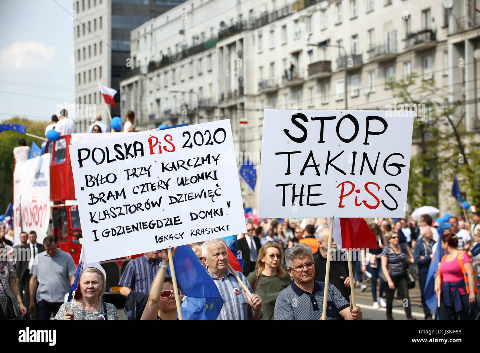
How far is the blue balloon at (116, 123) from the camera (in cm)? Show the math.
Endpoints: (116, 116), (116, 131)
Real span ≈ 33.8 cm
Span in pixels = 131 − 116 = 15 px
Focal length ≈ 670 px
Distance = focal length × real span / span in pixels = 670 × 33.8 / 15 = 1509.7 cm
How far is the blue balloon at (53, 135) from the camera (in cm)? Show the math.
Endpoints: (45, 135), (60, 135)
Real span ≈ 31.8 cm
Span in pixels = 60 − 45 = 15 px
Distance = focal length × real span / span in pixels = 670 × 31.8 / 15 = 1420.4 cm
